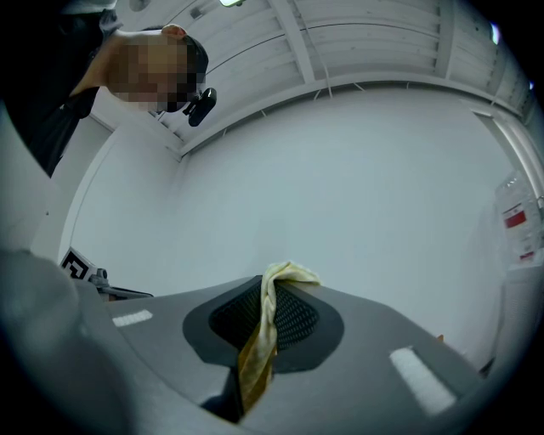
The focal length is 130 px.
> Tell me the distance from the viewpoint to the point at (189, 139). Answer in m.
1.454 meters.
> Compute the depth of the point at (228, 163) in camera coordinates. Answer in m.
1.134 meters.
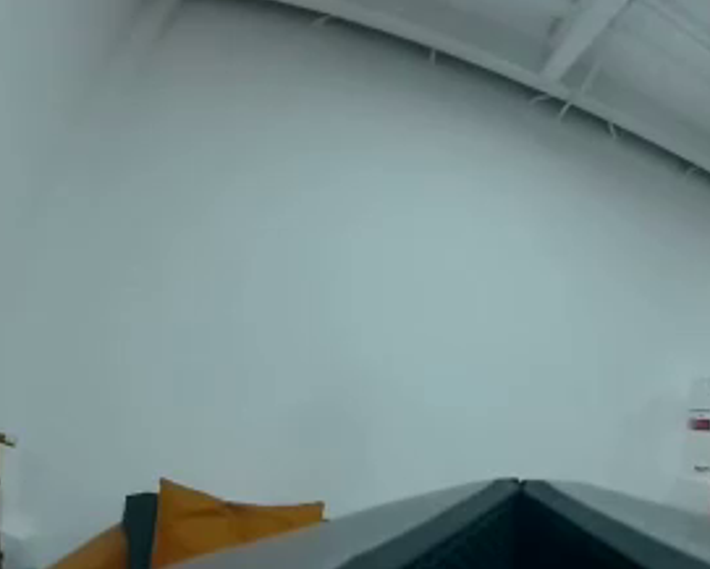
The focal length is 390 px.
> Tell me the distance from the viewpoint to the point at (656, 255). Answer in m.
1.638 meters.
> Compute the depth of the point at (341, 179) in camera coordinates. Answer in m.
1.596 meters.
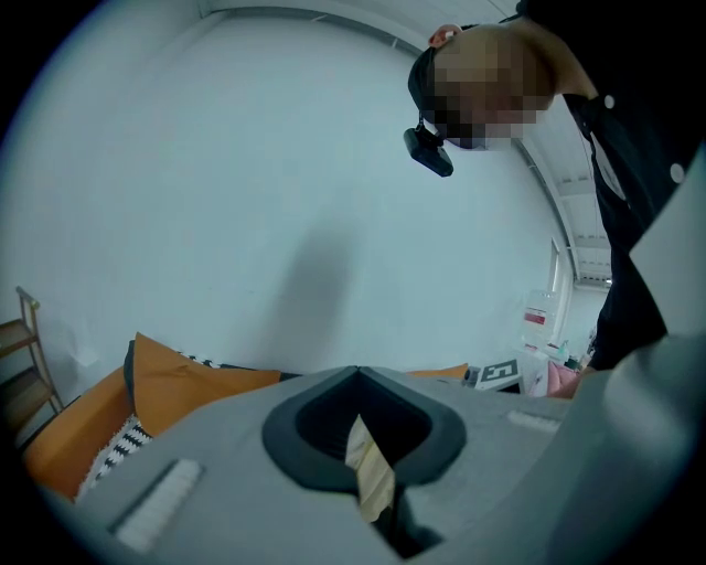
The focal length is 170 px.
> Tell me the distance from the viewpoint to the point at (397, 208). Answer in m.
0.623 meters.
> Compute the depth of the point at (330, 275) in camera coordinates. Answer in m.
0.572 meters.
